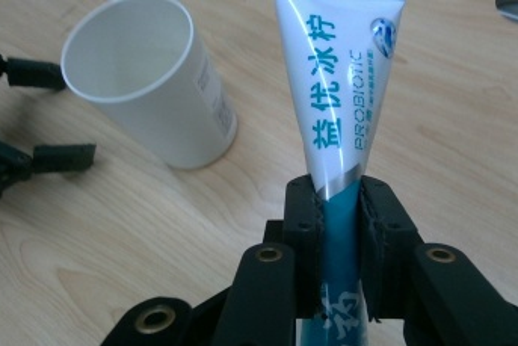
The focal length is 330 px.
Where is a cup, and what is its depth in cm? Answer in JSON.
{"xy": [148, 89], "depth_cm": 16.5}
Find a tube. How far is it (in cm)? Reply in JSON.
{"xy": [342, 83], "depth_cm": 9.0}
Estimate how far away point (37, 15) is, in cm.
34.6
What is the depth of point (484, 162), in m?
0.234
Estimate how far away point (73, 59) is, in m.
0.185
